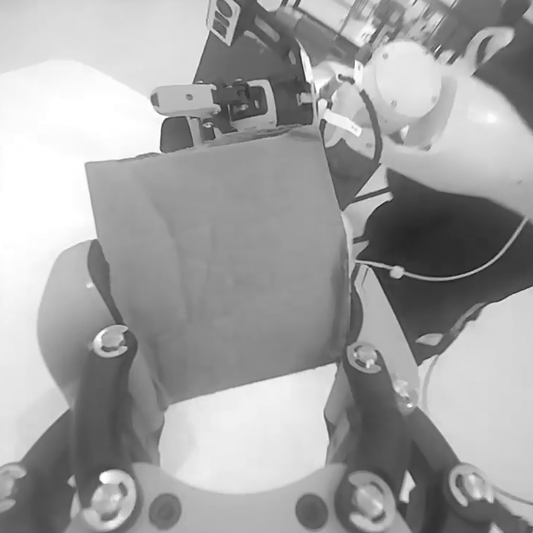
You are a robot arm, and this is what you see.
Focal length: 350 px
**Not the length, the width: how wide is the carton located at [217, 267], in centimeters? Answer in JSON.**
{"value_cm": 8.0}

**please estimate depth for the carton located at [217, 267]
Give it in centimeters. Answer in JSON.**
{"value_cm": 11.4}

